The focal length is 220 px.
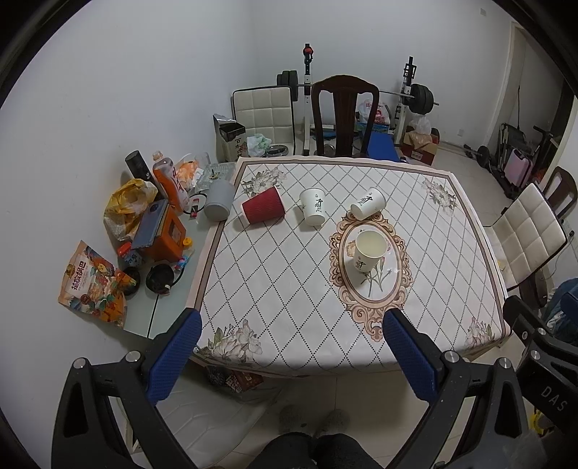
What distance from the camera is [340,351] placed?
420mm

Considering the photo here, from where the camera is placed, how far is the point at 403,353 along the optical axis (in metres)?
0.084

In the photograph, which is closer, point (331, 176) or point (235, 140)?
point (331, 176)

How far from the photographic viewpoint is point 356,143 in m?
1.759

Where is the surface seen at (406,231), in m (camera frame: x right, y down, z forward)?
(0.339, -0.036, 0.588)

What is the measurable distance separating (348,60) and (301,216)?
210.3 centimetres

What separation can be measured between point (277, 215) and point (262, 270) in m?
0.162

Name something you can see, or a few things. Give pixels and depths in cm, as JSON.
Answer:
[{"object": "white cup", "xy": [313, 206], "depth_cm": 58.3}, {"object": "grey cup", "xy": [218, 205], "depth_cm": 59.5}, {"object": "orange box", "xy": [167, 235], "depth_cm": 51.7}, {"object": "table", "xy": [275, 289], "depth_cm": 51.5}, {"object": "dark wooden chair", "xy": [344, 112], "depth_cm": 117.0}, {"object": "red cup", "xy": [263, 210], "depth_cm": 59.1}]

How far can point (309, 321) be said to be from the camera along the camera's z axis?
1.520 ft

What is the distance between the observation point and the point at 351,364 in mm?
405

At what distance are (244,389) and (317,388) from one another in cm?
50.5

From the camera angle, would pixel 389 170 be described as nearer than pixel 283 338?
No

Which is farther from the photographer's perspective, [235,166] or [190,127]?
[190,127]

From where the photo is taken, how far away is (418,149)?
1918 millimetres

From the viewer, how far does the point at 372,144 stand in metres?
1.747

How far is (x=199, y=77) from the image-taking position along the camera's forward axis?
0.801 meters

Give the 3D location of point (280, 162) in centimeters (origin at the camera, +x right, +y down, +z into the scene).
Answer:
(-3.6, -31.4, 80.8)

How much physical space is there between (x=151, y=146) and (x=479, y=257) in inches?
46.07
